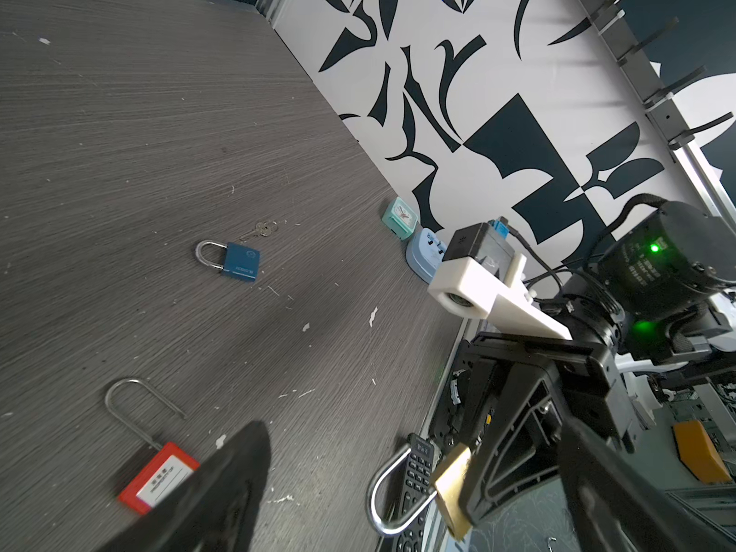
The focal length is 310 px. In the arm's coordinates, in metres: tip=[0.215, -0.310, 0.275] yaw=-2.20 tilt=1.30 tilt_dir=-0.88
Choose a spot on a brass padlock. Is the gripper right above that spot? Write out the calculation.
Brass padlock: at (453, 482)
Where the gripper would land: (184, 518)
Offset right in the image ≈ 0.076 m
Offset up in the image ≈ 0.003 m
Image right, in the arm's axes = (cos(yaw), sin(yaw)) = (cos(-2.20), sin(-2.20)) = (-0.589, -0.808)
Image up, in the arm's axes = (-sin(yaw), cos(yaw)) = (0.808, -0.589)
Move = offset right × image right + offset up × image up = 0.076 × (-0.589, -0.808) + 0.003 × (0.808, -0.589) = (-0.042, -0.063) m
Goal = tip + move = (0.215, -0.310) + (-0.042, -0.063) = (0.173, -0.373) m
Length of the move = √((-0.042)² + (-0.063)²) = 0.076 m
Lined up (within 0.02 m)? 0.076 ≥ 0.02, so no
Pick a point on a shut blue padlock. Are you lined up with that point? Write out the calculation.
Shut blue padlock: at (240, 260)
Where the gripper would land: (184, 518)
Offset right in the image ≈ -0.040 m, ignoring height (the point only appears right of the landing spot because of the viewpoint)
Offset up in the image ≈ 0.212 m
Image right, in the arm's axes = (cos(yaw), sin(yaw)) = (cos(-2.20), sin(-2.20)) = (-0.589, -0.808)
Image up, in the arm's axes = (-sin(yaw), cos(yaw)) = (0.808, -0.589)
Move = offset right × image right + offset up × image up = -0.040 × (-0.589, -0.808) + 0.212 × (0.808, -0.589) = (0.195, -0.093) m
Goal = tip + move = (0.215, -0.310) + (0.195, -0.093) = (0.410, -0.403) m
Length of the move = √(0.195² + (-0.093)²) = 0.216 m
Lined up (within 0.02 m)? 0.216 ≥ 0.02, so no
